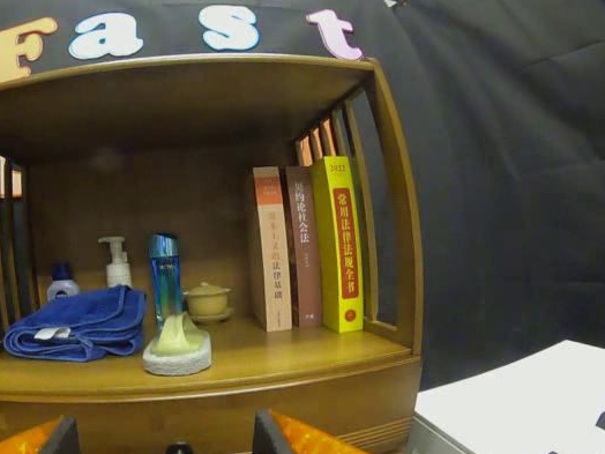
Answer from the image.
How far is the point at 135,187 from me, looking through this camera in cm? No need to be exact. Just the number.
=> 67
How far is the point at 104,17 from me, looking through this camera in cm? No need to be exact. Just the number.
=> 98
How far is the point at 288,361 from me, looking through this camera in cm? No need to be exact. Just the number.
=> 40
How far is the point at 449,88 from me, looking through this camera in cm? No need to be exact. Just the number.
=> 130
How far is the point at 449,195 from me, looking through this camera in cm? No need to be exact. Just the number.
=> 121
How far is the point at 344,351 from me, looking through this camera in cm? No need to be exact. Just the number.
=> 43
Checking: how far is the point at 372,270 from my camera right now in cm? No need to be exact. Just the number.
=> 52
